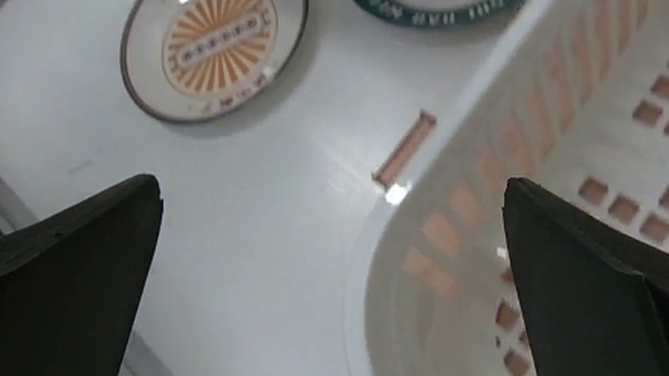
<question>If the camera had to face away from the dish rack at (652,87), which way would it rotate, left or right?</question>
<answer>Left</answer>
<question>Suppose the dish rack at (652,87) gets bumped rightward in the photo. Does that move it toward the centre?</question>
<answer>No</answer>
